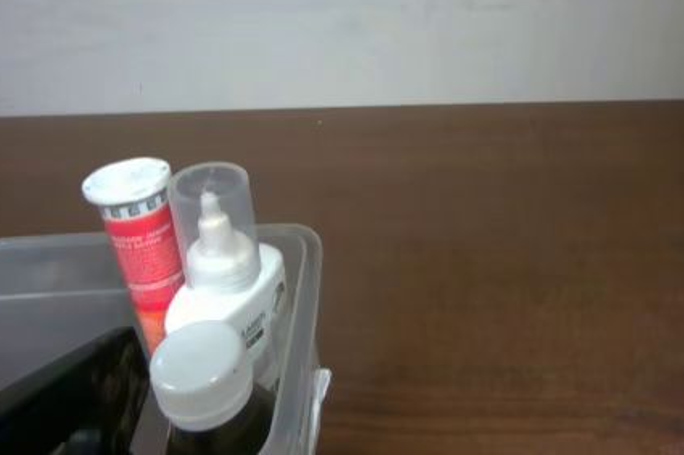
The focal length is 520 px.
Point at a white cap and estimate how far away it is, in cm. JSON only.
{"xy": [201, 368], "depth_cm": 16.2}
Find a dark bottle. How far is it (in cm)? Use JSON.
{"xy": [216, 407], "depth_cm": 16.1}
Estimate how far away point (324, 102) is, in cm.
63.0
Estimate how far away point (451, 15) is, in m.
0.577
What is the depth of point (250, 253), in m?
0.211
